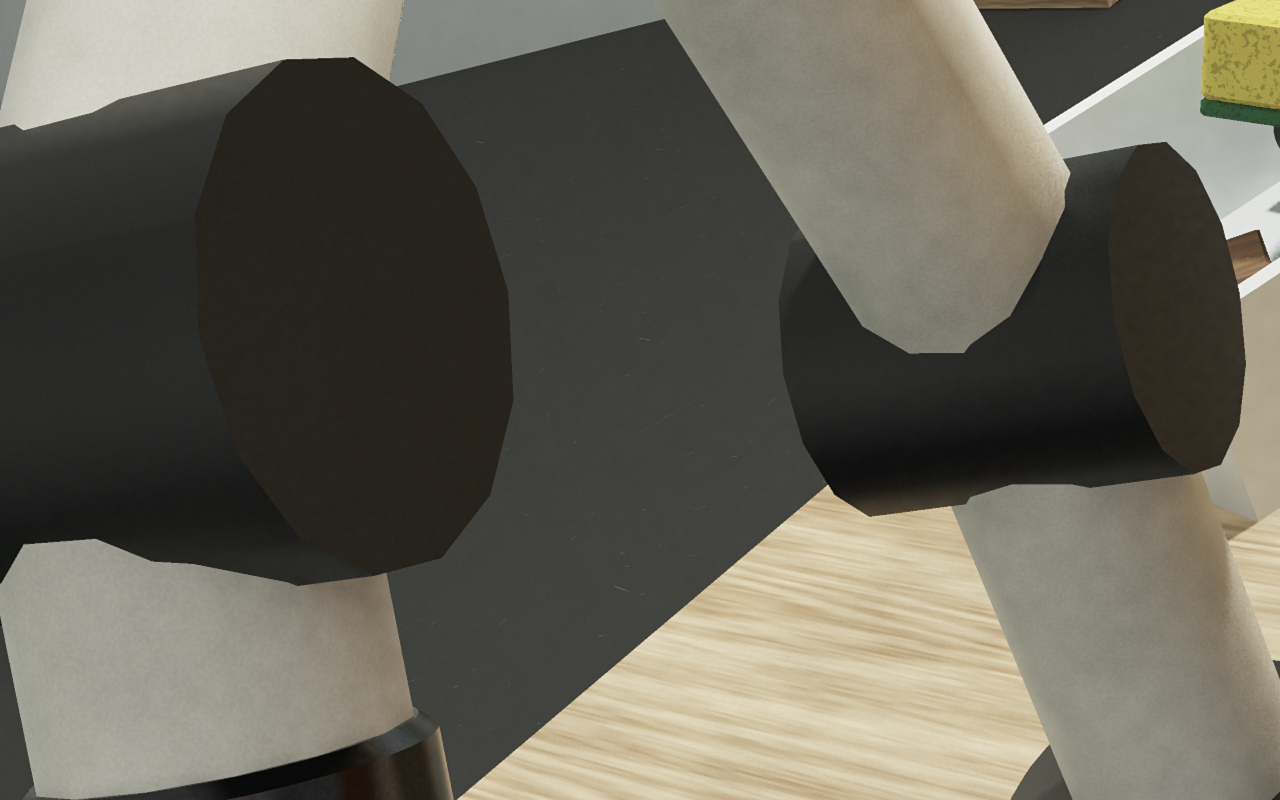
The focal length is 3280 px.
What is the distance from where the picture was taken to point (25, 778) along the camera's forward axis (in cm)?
302.6

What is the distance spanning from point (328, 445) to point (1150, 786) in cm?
42.0

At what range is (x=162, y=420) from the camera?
20.12 inches

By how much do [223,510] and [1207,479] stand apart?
0.65 metres

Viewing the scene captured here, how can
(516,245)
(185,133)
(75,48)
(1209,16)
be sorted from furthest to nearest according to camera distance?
(516,245)
(1209,16)
(75,48)
(185,133)

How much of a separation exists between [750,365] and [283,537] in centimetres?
267.4

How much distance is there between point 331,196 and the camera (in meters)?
0.54

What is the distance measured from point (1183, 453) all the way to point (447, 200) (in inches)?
12.56

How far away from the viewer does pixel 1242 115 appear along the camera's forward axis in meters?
1.16

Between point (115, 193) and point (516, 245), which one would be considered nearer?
point (115, 193)

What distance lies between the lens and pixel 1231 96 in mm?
1164

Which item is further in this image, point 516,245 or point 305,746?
point 516,245

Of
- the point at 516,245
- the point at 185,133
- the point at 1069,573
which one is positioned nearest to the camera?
the point at 185,133

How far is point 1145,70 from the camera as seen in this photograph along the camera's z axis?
1272mm

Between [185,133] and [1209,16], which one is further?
[1209,16]

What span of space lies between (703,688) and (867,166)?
1.292 ft

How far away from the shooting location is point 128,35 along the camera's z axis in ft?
1.82

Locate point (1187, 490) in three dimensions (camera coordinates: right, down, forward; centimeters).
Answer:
(14.5, 2.4, 86.5)

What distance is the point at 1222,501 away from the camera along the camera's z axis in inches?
43.73

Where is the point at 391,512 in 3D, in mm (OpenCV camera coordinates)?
(-41, 18, 538)

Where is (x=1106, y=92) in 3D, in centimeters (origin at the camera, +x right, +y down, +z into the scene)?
(18.1, -11.9, 126.8)

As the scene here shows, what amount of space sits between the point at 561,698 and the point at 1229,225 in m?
1.52

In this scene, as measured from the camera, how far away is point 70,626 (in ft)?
1.76
